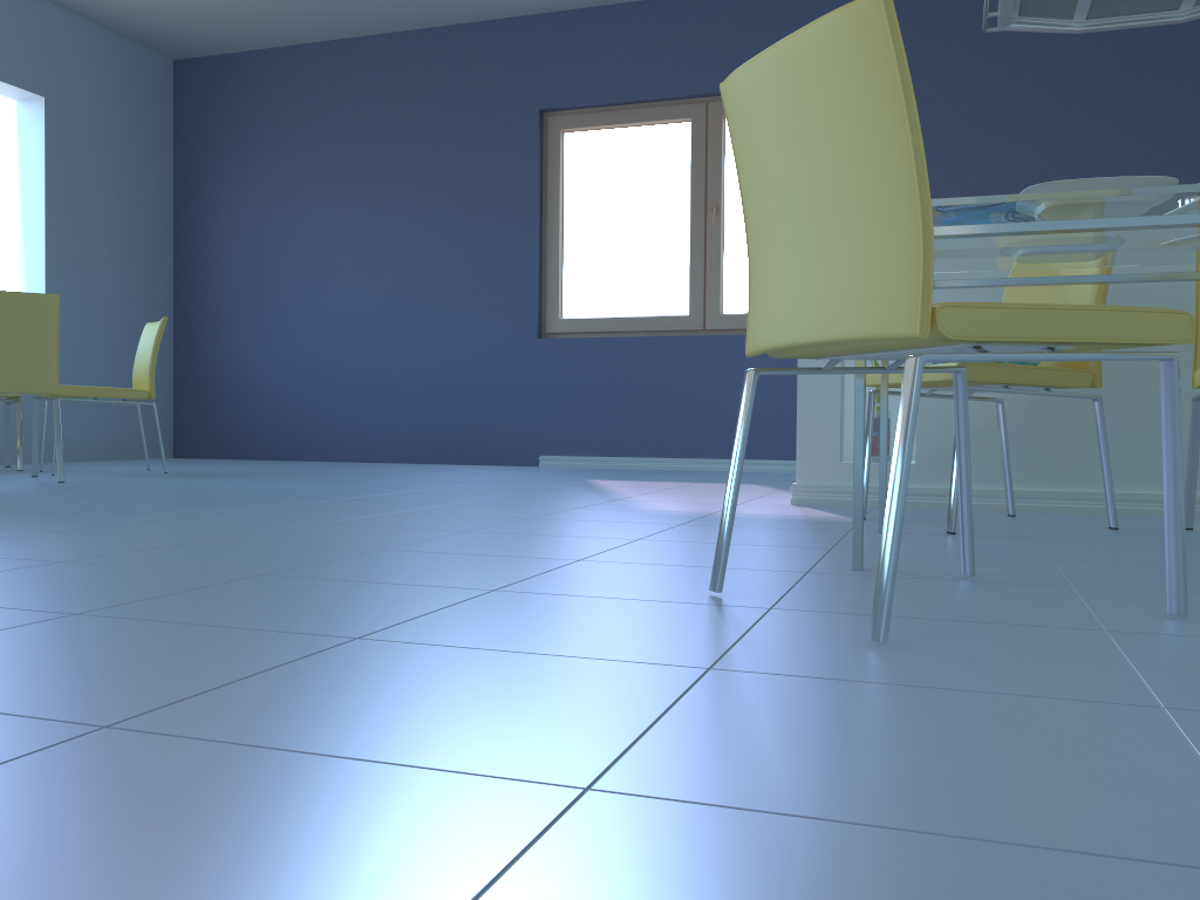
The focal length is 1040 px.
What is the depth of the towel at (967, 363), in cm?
251.6
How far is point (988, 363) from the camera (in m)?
2.498
